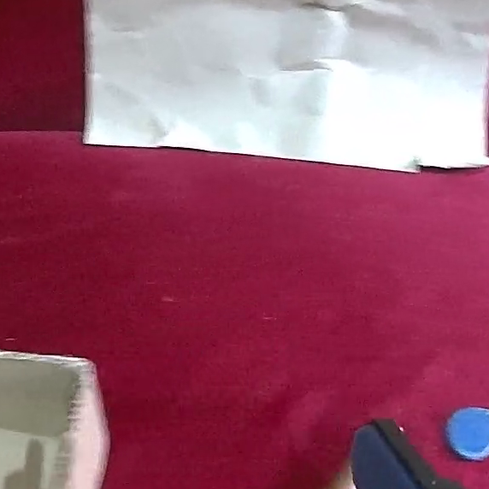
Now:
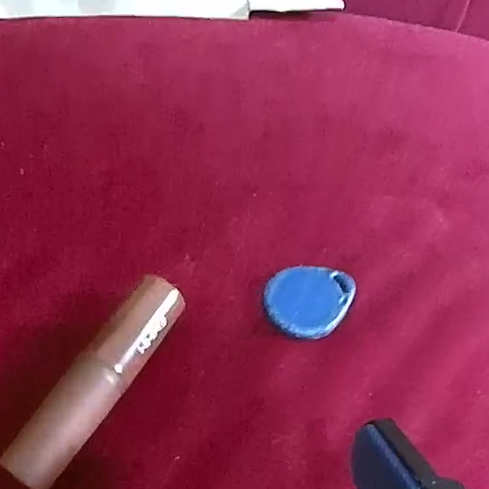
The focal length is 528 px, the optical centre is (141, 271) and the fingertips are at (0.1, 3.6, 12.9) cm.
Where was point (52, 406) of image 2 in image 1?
out of view
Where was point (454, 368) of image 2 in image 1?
out of view
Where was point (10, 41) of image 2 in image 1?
[229, 180]
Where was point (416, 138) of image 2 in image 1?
out of view
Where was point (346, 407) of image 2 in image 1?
out of view
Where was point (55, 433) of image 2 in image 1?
out of view
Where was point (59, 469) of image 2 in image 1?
out of view
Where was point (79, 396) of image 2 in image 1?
out of view
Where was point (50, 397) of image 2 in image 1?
out of view
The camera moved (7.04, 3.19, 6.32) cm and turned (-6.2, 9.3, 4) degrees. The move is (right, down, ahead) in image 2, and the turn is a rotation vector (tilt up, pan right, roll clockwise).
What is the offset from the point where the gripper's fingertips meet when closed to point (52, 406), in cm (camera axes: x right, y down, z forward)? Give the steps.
Same point in image 1: out of view, so can't triangulate
Depth by eye: about 14.1 cm
Right of the camera: about -2.5 cm
Down from the camera: about 3.7 cm
Offset = (right, down, depth) - fingertips = (-2.5, 3.7, 14.1) - (0.1, 3.6, 12.9) = (-2.6, 0.1, 1.2) cm
Between the fingers? maybe
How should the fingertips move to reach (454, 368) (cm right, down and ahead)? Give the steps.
Same point in image 1: out of view, so can't triangulate
Depth by eye: about 15.8 cm
Right of the camera: about 10.9 cm
Down from the camera: about 3.4 cm
Offset = (right, down, depth) - fingertips = (10.9, 3.4, 15.8) - (0.1, 3.6, 12.9) = (10.8, -0.2, 2.9) cm
Between the fingers? no
